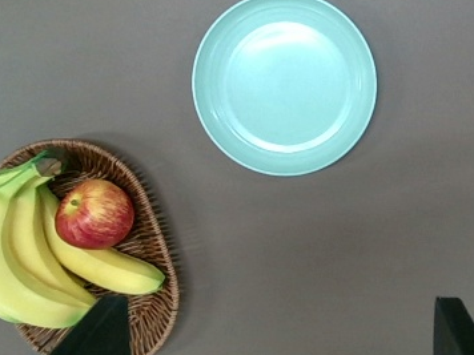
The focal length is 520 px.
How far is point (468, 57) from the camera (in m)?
0.561
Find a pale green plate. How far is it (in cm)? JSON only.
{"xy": [285, 85], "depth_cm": 57.1}
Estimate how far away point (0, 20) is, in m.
0.587
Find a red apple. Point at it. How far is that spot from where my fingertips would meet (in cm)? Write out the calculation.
Where the fingertips would meet: pixel (283, 308), depth ≈ 16.4 cm
Red apple: pixel (93, 212), depth ≈ 53.1 cm
Forward = object depth − fingertip depth = 53.1 − 16.4 = 36.7 cm
Right of the fingertips ≈ -21.9 cm
Down from the fingertips ≈ 4.0 cm
Distance = √(forward² + right² + down²) = √(36.7² + (-21.9)² + 4.0²) = 42.9 cm
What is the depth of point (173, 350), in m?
0.619
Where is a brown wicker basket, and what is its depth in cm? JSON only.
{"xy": [147, 319], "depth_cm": 60.4}
